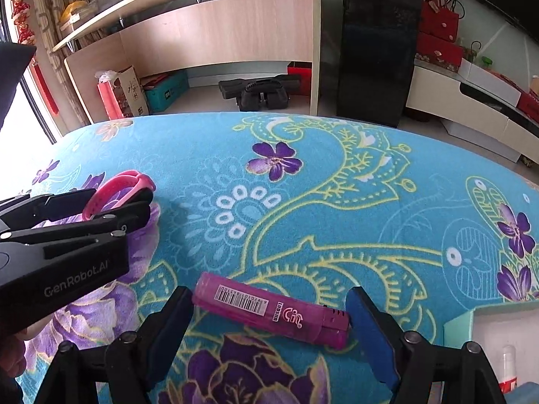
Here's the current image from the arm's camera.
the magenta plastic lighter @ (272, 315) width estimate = 0.020 m
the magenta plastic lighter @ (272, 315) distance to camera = 0.108 m
